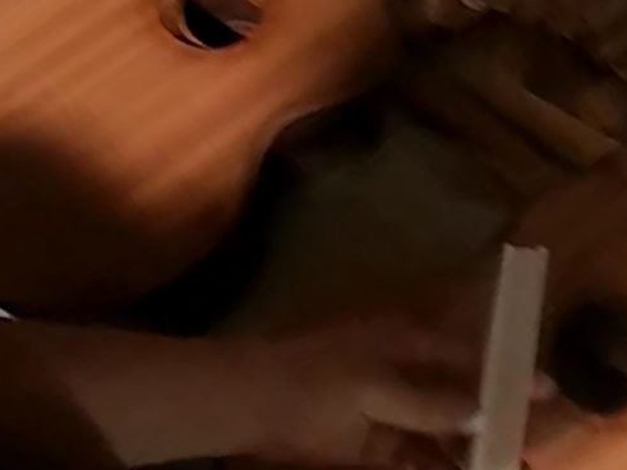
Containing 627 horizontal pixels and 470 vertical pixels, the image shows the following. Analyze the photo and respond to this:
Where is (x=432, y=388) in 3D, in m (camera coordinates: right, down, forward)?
(0.058, 0.075, 0.398)

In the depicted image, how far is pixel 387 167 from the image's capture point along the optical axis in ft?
1.96

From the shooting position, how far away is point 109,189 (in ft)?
1.62

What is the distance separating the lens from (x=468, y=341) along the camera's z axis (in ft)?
1.34

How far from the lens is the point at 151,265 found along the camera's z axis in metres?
0.48

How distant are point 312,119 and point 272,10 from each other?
0.246 feet

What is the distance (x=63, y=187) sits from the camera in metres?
0.49

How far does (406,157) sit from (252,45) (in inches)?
5.60

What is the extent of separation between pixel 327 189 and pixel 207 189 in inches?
4.22

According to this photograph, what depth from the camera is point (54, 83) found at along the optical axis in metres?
0.51

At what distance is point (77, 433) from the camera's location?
0.38 m

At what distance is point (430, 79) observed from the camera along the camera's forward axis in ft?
2.02

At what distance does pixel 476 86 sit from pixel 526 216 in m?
0.17

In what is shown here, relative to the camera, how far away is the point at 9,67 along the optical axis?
0.53 metres

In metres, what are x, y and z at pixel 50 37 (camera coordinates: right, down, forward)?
(-0.157, -0.118, 0.531)

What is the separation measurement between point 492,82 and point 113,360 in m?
0.36

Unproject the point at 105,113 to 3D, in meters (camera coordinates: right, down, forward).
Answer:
(-0.121, -0.070, 0.510)

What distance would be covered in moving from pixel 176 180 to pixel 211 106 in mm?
52
